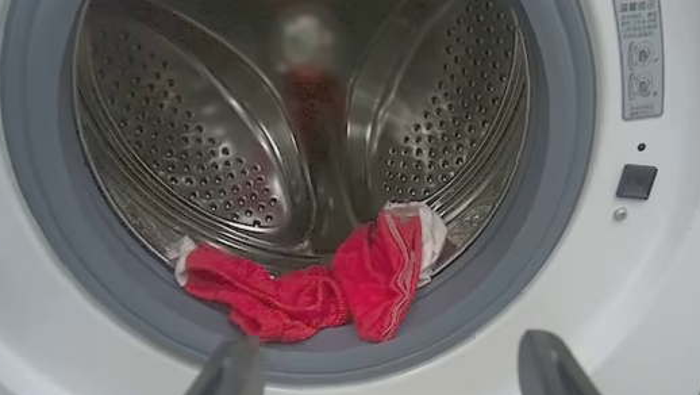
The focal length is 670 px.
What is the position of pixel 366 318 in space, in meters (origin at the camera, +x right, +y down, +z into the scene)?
(0.012, 0.086, 0.455)

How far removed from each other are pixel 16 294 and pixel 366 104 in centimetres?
43.3

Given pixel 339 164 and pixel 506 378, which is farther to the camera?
pixel 339 164

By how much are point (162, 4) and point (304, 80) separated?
0.558 ft

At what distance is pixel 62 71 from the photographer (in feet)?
1.167

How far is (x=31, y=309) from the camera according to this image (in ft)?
1.329

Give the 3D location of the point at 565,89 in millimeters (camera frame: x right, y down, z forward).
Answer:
(122, -60, 367)

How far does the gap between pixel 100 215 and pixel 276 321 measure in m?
0.133

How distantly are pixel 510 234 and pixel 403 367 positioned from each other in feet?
0.385

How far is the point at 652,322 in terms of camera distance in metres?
0.417

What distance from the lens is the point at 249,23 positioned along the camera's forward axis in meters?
0.693

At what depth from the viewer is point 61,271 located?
0.398 meters

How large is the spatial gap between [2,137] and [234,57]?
14.38 inches

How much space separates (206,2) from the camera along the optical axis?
2.167ft

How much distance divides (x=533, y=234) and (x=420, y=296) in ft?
0.339

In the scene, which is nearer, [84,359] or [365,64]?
[84,359]

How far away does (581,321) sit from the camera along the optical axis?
434 millimetres

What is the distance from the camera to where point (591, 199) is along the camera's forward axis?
15.72 inches

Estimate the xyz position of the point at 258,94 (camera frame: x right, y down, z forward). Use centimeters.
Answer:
(-9.8, -11.1, 73.2)

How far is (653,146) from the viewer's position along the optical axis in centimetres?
38.7
